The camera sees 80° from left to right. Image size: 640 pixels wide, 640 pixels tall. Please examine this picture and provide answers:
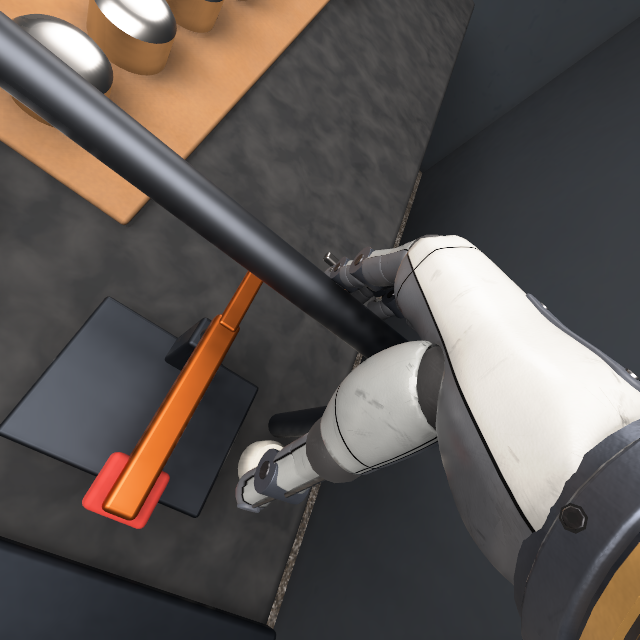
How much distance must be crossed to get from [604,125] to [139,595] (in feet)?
5.22

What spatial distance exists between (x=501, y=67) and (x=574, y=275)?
1.21m

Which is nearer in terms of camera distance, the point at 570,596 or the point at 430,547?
the point at 570,596

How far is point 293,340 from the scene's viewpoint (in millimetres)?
498

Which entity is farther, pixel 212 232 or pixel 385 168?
pixel 385 168

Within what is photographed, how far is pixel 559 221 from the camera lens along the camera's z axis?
110.0cm

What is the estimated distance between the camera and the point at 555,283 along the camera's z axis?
3.221 ft

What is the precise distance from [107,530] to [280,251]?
307 mm

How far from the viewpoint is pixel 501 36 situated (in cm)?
156.1

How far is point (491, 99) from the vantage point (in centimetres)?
175.3

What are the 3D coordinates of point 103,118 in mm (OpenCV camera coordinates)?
(-89, -83, 157)

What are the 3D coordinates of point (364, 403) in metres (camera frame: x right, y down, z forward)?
(0.012, 0.023, 0.103)

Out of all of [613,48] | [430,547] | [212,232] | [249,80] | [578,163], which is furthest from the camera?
[613,48]

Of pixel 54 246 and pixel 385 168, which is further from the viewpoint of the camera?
pixel 385 168

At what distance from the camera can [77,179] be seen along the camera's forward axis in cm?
38.6

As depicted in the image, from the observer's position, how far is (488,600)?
0.69 metres

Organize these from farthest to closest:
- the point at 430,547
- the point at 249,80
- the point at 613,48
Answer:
1. the point at 613,48
2. the point at 430,547
3. the point at 249,80

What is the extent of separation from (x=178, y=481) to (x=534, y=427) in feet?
1.16

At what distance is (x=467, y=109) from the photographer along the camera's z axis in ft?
5.97

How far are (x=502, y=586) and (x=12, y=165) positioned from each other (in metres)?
0.94

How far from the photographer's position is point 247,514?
0.40 metres

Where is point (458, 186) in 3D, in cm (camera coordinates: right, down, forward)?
(62.4, -60.2, 172.0)
